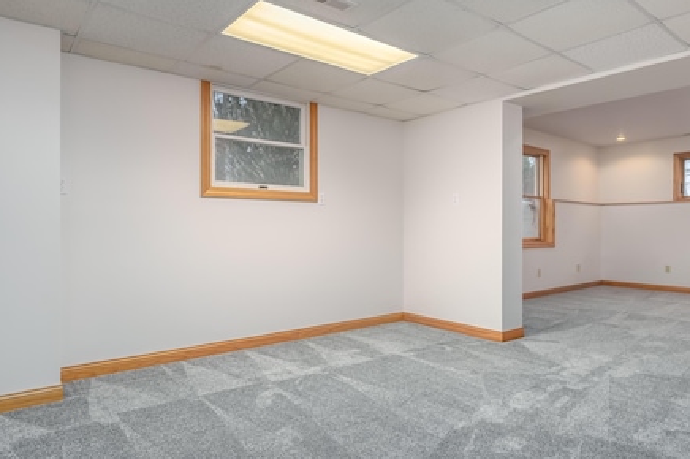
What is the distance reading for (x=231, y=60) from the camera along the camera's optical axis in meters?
3.54

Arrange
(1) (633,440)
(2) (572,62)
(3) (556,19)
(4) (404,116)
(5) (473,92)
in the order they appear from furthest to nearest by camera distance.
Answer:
(4) (404,116)
(5) (473,92)
(2) (572,62)
(3) (556,19)
(1) (633,440)

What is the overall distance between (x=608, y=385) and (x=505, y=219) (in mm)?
1778

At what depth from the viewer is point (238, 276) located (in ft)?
13.9

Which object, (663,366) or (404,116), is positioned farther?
(404,116)

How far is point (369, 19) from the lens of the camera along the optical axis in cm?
277

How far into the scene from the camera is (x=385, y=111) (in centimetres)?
490

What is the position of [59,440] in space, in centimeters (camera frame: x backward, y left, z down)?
(-254, 147, 110)

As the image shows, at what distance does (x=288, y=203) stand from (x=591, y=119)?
4355 millimetres

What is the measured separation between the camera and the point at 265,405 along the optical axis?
114 inches

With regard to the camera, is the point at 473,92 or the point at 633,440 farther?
the point at 473,92

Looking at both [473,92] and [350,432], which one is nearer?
[350,432]

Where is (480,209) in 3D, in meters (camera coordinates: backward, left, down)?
(-4.48, -1.39, -0.20)

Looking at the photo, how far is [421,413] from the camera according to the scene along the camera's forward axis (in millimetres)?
2681

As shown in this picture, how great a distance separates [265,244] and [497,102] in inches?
104

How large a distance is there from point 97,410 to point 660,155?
8.49m

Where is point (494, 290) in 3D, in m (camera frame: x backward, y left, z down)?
(-4.33, -1.49, 0.60)

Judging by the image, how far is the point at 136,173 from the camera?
375 cm

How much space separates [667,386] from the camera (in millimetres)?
2958

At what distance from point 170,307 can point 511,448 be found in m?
2.86

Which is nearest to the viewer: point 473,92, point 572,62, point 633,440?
point 633,440

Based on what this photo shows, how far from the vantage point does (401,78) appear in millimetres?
3789

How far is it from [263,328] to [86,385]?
1452mm
